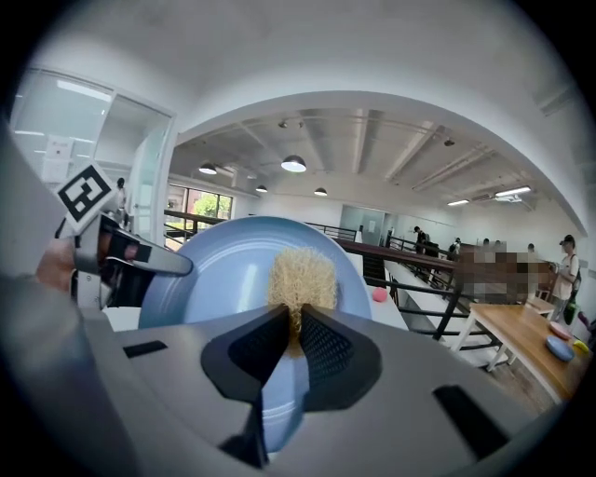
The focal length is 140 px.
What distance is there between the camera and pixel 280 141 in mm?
4165

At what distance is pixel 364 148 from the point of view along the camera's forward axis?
4.00 m

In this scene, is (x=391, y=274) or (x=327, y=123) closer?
(x=327, y=123)

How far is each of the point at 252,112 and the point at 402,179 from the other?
6397 millimetres

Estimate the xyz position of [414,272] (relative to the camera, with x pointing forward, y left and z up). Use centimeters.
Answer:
(349.3, -352.5, -106.2)

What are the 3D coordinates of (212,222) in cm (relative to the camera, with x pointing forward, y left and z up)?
(135.0, 90.3, 16.1)

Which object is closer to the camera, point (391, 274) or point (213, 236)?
point (213, 236)

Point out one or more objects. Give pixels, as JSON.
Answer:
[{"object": "tan sponge", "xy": [301, 277]}]

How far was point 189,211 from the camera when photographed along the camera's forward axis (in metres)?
5.19

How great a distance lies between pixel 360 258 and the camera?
407.2cm

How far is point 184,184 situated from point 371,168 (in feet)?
24.70

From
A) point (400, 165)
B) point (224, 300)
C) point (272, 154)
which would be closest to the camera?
point (224, 300)

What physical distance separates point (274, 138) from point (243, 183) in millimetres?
2056

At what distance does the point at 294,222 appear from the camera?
192 millimetres

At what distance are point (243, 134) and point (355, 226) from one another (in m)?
6.19

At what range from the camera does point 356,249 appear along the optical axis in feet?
2.98

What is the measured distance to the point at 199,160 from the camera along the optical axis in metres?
4.43

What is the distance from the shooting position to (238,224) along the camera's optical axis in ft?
0.65
